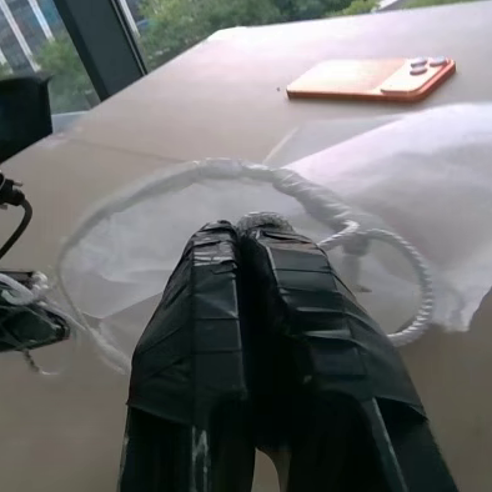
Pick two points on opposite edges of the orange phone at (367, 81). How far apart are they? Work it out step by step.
True span ≈ 15.2 cm
Opposite edges: (289, 84), (445, 79)
Apparent span = √((445 - 289)² + (84 - 79)²) = 156 px
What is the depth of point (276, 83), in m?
0.56
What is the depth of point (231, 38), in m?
0.81
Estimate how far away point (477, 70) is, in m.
0.41
